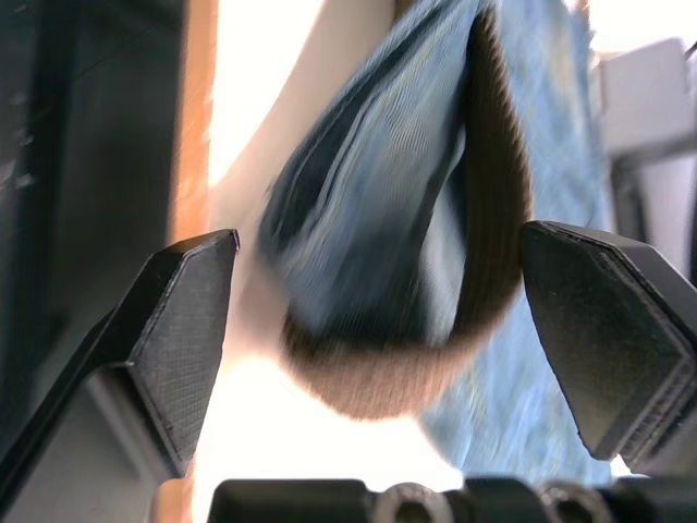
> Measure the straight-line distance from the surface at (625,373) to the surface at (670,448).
I get 1.1 centimeters.
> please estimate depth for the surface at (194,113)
Maybe 11.9 centimeters.
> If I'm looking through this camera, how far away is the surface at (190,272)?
Its depth is about 7.2 centimeters.
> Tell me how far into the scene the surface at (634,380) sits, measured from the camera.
The camera is 6.3 centimeters from the surface at (634,380).
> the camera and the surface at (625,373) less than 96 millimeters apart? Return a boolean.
true
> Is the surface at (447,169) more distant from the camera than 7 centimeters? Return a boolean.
true
